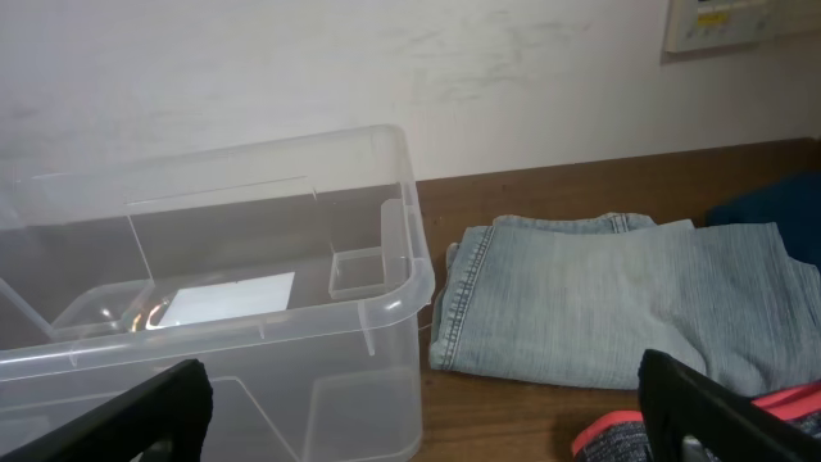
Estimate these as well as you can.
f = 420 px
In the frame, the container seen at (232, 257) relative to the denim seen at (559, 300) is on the left.
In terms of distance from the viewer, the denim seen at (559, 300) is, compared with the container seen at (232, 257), closer.
